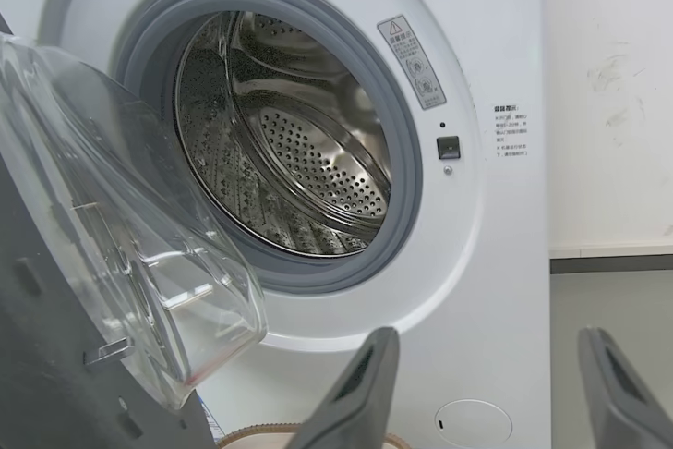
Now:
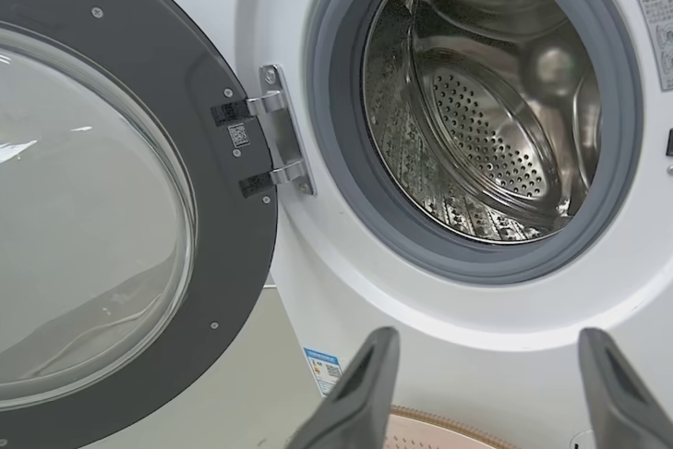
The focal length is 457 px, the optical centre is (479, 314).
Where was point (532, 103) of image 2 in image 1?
[355, 133]
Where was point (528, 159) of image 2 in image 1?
[364, 182]
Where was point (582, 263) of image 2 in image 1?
[402, 258]
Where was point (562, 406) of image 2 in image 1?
[418, 389]
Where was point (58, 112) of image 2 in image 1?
out of view
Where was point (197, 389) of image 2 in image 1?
out of view
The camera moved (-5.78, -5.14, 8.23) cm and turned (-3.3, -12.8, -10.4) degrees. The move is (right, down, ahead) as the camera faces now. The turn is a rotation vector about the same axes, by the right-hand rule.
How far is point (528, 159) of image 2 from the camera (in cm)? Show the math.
In image 1: (364, 182)
Lens distortion: small
Corrected for the turn = (364, 182) rotated by (3.3, 12.8, 10.4) degrees = (494, 147)
Shift in x = 494 - 528 = -34 px
Pixels from centre = 494 - 479 = 15 px
Depth = (focal length * move right - pixels from centre * move ahead) / shift = (457 * (-5.78) - 15 * 8.23) / (-34) = (-2641.46 - 123.45) / (-34) = -2764.91 / (-34) = 81.3 cm
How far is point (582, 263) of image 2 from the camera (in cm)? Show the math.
In image 1: (402, 258)
Lens distortion: small
Corrected for the turn = (402, 258) rotated by (3.3, 12.8, 10.4) degrees = (518, 228)
Shift in x = 518 - 582 = -64 px
Pixels from centre = 518 - 479 = 39 px
Depth = (focal length * move right - pixels from centre * move ahead) / shift = (457 * (-5.78) - 39 * 8.23) / (-64) = (-2641.46 - 320.97) / (-64) = -2962.43 / (-64) = 46.3 cm
